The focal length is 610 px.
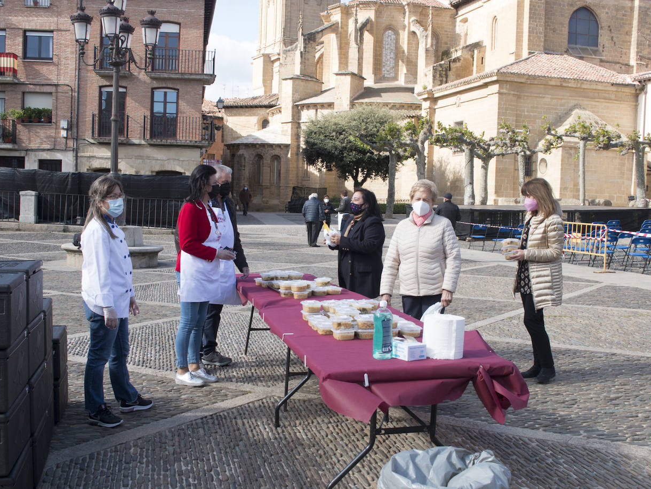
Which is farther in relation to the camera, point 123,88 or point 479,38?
point 479,38

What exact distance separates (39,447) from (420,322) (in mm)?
2414

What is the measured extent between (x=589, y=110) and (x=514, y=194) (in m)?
6.90

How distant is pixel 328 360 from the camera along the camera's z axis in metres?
3.22

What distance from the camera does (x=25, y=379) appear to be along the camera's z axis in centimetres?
309

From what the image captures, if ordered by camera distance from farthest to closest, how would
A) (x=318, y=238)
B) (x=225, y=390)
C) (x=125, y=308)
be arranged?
(x=318, y=238)
(x=225, y=390)
(x=125, y=308)

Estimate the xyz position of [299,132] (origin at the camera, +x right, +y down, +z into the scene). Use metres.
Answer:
(-2.01, -8.81, 48.43)

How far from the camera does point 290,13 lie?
217 feet

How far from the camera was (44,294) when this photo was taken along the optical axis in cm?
885

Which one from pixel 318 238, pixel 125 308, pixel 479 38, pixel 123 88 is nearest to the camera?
pixel 125 308

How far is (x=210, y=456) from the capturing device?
3.76 meters

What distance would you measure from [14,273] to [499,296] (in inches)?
324

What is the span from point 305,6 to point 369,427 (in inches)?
2681

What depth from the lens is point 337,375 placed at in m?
3.02

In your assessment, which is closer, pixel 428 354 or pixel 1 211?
pixel 428 354

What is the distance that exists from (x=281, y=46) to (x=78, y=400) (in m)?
64.8

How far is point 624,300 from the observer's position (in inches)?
384

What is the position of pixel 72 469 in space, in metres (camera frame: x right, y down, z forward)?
(-1.45, 1.29, 3.55)

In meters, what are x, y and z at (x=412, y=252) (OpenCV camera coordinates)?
(0.69, 0.06, 4.89)

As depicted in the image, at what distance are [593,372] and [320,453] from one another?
122 inches

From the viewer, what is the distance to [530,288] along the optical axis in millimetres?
5272

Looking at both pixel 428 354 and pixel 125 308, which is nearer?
pixel 428 354

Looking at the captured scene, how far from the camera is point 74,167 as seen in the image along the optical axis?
1145 inches
